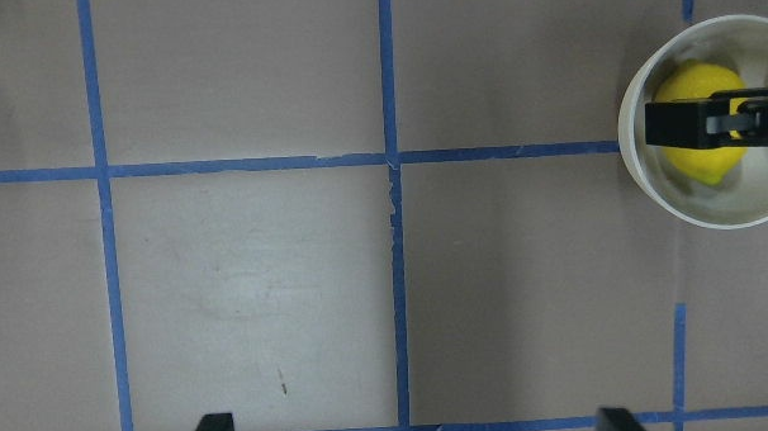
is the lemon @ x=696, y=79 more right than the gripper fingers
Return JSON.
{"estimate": true}
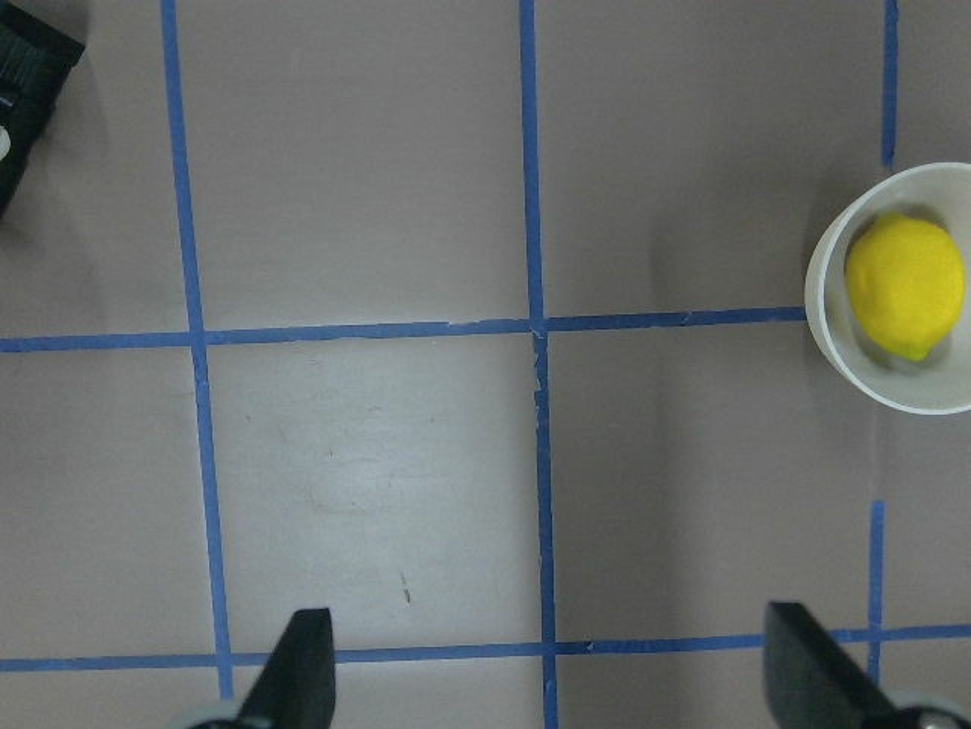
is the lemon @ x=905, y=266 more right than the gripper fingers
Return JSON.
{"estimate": true}
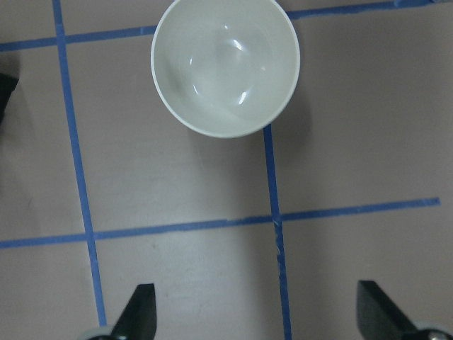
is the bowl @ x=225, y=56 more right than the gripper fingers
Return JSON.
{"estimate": false}
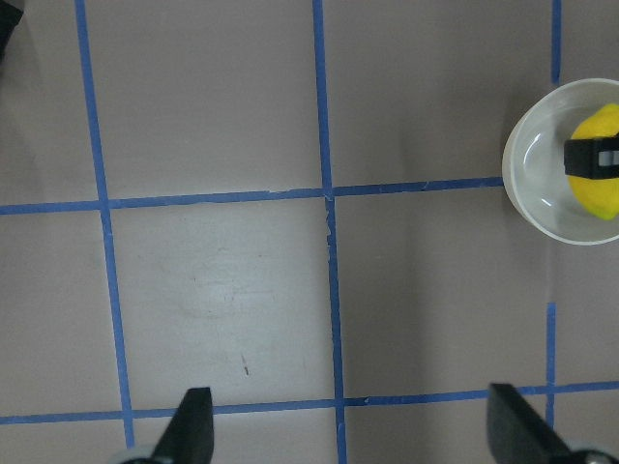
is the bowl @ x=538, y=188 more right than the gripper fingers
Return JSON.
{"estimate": true}
